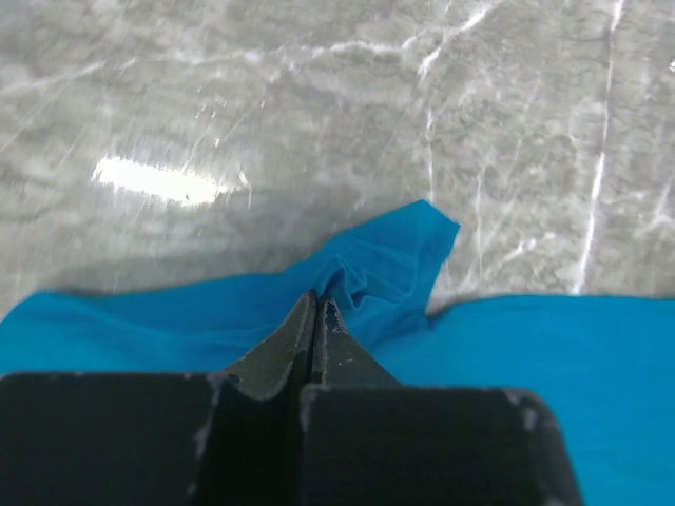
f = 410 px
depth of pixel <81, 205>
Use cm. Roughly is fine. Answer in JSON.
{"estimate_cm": 20}
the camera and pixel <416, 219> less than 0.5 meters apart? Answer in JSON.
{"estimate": true}
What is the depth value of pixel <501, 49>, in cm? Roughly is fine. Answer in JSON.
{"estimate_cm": 25}
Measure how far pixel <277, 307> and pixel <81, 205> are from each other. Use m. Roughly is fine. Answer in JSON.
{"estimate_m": 0.11}
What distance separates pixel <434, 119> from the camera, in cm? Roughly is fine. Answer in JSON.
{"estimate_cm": 24}
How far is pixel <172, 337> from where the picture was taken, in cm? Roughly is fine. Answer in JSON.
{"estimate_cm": 22}
